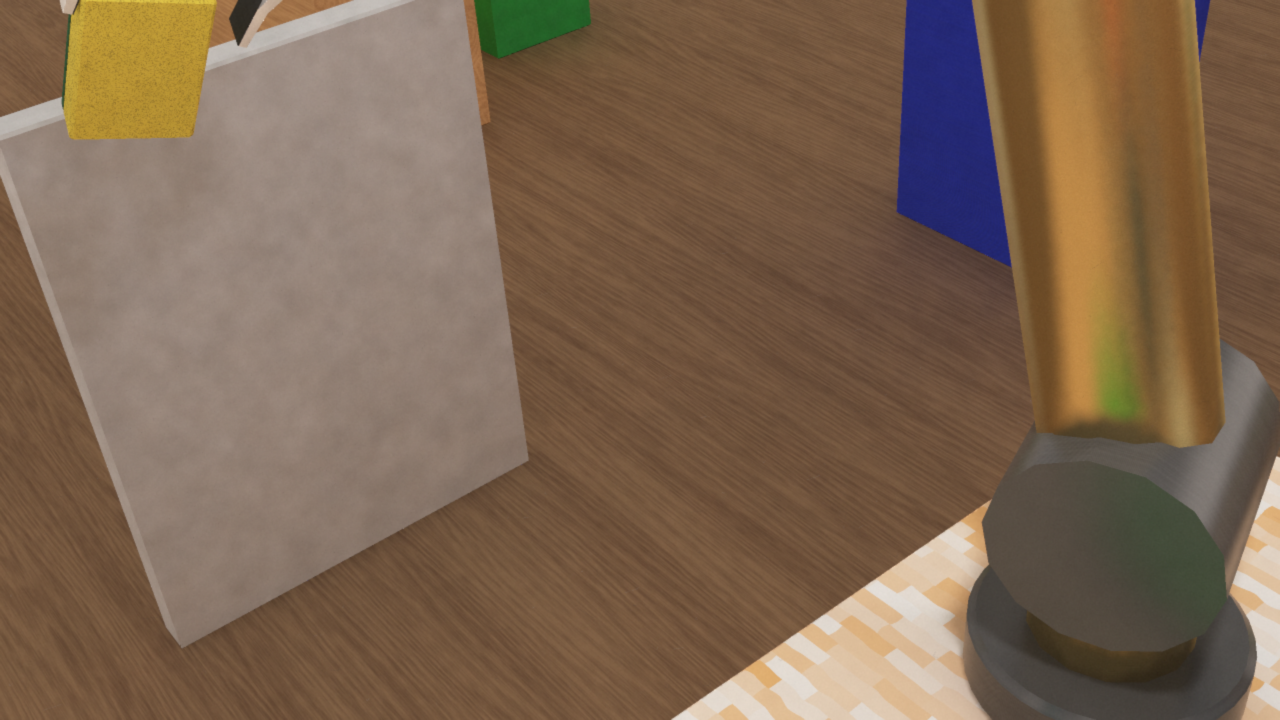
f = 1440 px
Estimate the real-world distance between the surface at column 1007, row 655 and the surface at column 1243, row 573.
A: 17 centimetres
B: 26 centimetres
Answer: A
Estimate the real-world distance between the surface at column 1069, row 368 and the surface at column 535, row 467.
A: 170 centimetres
B: 494 centimetres
C: 100 centimetres
D: 290 centimetres
Answer: A
Estimate the real-world distance between the surface at column 1174, row 670 and the surface at column 1018, row 659.
A: 7 centimetres
B: 14 centimetres
C: 29 centimetres
D: 59 centimetres
Answer: A
